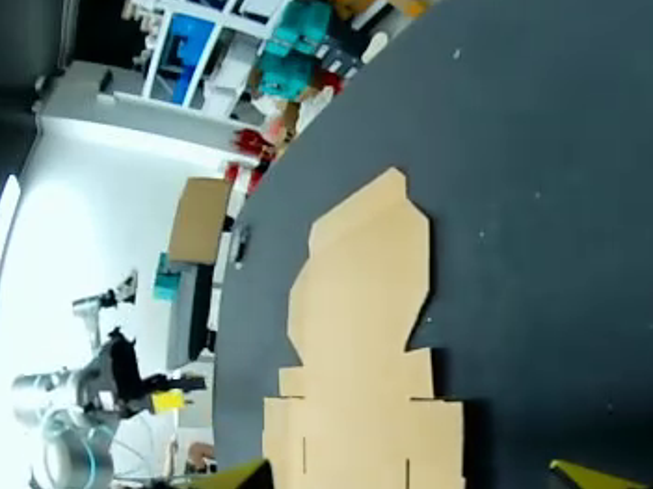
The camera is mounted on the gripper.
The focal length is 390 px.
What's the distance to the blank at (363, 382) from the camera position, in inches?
13.3 in
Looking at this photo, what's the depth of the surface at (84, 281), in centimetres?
290.0 cm
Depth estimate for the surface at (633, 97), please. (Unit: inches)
6.7 in
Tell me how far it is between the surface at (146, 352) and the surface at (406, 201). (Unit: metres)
3.221 m
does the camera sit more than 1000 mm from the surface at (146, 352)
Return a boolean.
True
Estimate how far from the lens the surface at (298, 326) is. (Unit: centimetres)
48.6 cm
